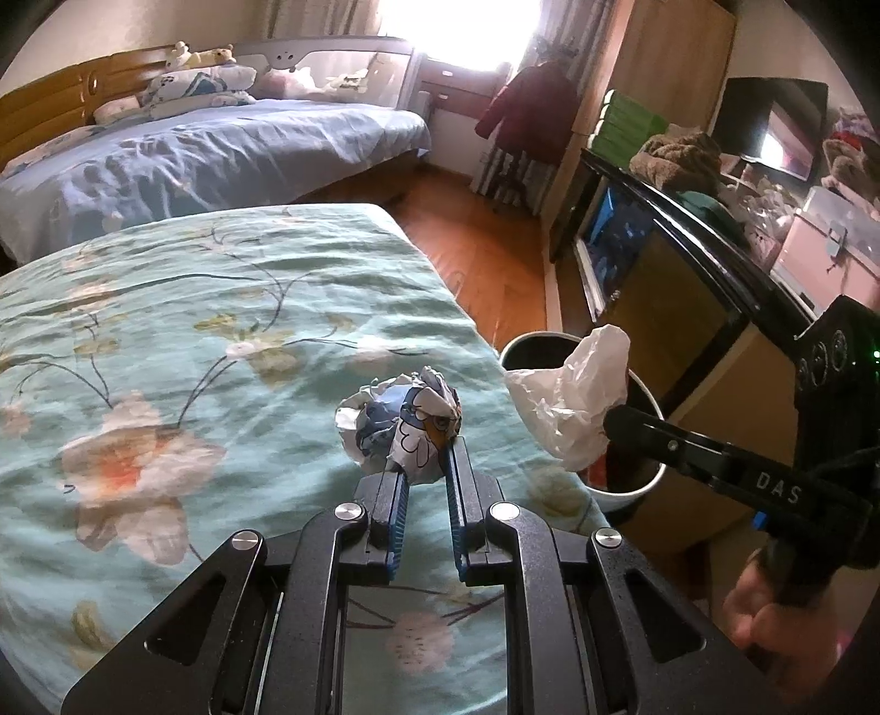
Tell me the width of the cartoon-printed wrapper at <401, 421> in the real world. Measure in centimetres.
4.3 centimetres.
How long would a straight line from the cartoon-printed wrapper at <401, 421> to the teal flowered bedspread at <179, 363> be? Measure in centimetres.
16.6 centimetres.
